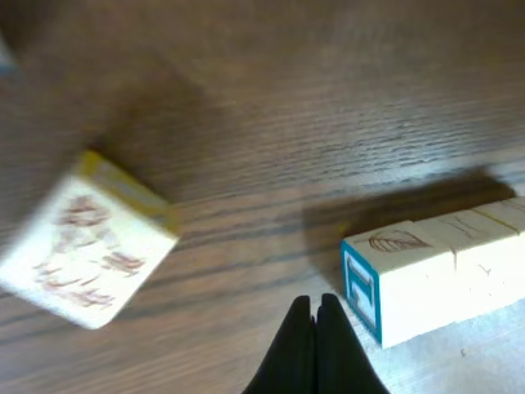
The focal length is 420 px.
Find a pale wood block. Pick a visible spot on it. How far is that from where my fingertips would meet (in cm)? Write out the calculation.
Where the fingertips would meet: pixel (315, 317), depth ≈ 9.5 cm
Pale wood block: pixel (96, 238), depth ≈ 10.0 cm
Forward = object depth - fingertip depth = 10.0 - 9.5 = 0.5 cm
Right of the fingertips ≈ -5.3 cm
Down from the fingertips ≈ -1.7 cm
Distance = √(forward² + right² + down²) = √(0.5² + (-5.3)² + (-1.7)²) = 5.6 cm
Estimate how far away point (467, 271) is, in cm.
14.9
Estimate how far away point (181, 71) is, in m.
0.128
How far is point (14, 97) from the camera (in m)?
0.114
